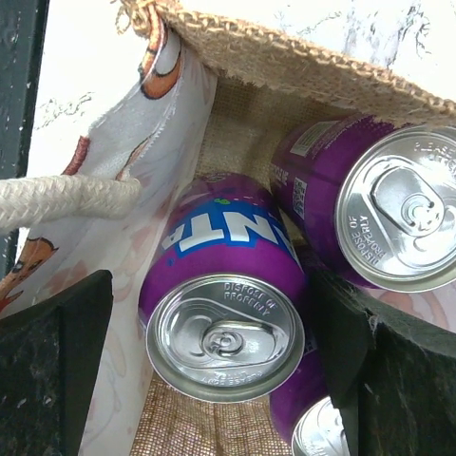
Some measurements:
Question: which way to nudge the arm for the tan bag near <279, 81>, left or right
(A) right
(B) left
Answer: A

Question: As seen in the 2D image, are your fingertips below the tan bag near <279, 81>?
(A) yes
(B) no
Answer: A

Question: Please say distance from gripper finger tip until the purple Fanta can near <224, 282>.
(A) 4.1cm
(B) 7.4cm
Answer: A

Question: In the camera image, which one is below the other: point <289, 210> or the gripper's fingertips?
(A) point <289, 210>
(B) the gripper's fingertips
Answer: B

